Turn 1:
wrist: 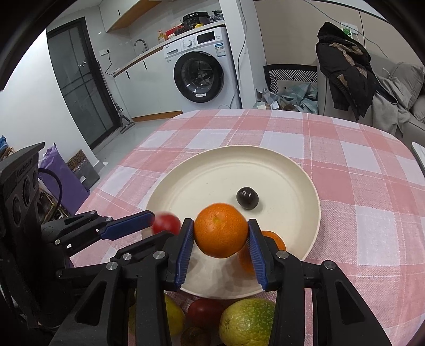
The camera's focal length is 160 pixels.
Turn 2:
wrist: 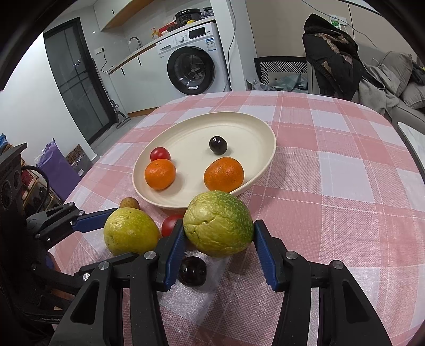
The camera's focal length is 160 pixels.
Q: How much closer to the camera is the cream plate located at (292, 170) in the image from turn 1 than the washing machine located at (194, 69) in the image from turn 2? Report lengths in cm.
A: 114.7 cm
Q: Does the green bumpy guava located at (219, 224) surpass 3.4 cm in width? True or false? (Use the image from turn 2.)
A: True
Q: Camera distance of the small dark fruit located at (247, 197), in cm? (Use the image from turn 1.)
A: 17.1 cm
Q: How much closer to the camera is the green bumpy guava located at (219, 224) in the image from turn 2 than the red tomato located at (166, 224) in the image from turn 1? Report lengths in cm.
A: 4.9 cm
